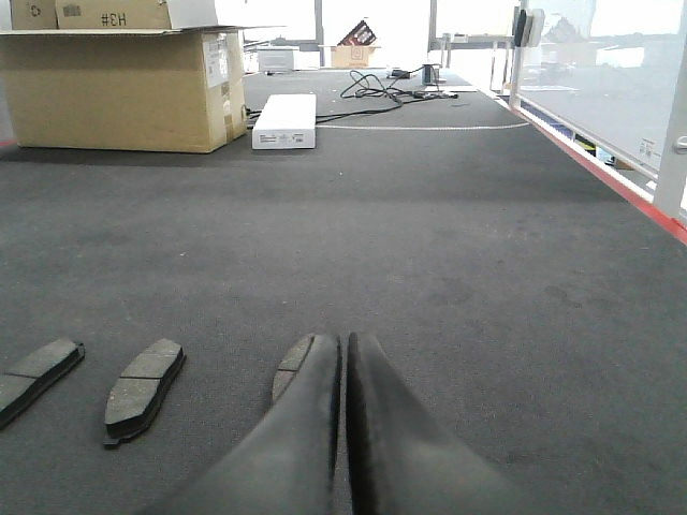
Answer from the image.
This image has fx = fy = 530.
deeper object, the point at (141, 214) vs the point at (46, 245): point at (141, 214)
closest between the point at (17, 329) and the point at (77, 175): point at (17, 329)
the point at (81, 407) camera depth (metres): 0.39
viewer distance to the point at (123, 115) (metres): 1.14
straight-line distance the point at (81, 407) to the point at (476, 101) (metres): 1.73
